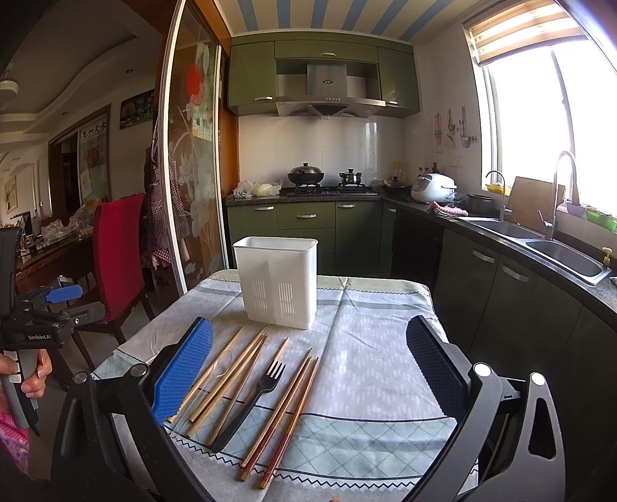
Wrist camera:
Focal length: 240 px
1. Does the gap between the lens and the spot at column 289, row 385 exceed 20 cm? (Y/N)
Y
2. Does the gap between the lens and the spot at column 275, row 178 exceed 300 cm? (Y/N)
N
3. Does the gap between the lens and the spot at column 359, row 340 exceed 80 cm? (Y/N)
N
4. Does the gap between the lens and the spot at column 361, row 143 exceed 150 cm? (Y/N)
Y
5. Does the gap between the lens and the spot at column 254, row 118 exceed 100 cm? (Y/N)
Y
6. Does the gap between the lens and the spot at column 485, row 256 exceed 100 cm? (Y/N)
N
